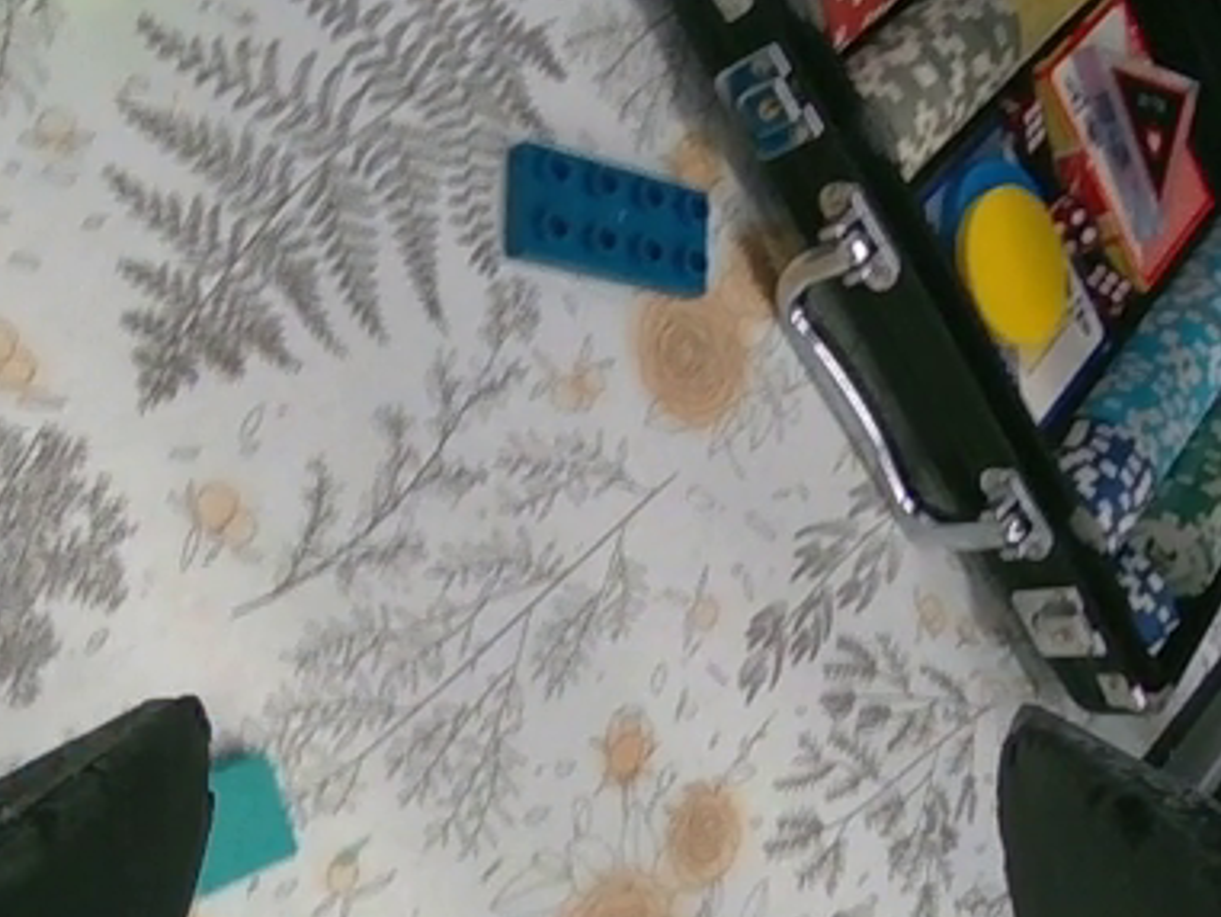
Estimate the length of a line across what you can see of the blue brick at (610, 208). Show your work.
Real size ≈ 3.0 cm
Edge pixels: (595, 273), (620, 167)
Size in the image = √((620 - 595)² + (273 - 167)²) = 109 px
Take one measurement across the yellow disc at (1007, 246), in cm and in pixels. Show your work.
Real size ≈ 5.2 cm
Edge pixels: (986, 192), (1046, 344)
Size in the image = √((1046 - 986)² + (344 - 192)²) = 163 px
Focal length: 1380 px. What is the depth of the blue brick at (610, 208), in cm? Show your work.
Distance = focal length · real size / size in the image = 1380 · 3.0 / 109 = 38.0 cm
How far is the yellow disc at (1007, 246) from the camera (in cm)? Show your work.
Distance = focal length · real size / size in the image = 1380 · 5.2 / 163 = 44.0 cm
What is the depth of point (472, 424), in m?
0.364
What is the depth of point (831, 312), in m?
0.432
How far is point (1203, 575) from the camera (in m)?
0.483
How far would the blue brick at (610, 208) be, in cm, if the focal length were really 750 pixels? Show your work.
Distance = focal length · real size / size in the image = 750 · 3.0 / 109 = 20.6 cm
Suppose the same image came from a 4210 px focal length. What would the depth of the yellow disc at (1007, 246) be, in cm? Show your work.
Distance = focal length · real size / size in the image = 4210 · 5.2 / 163 = 134.3 cm
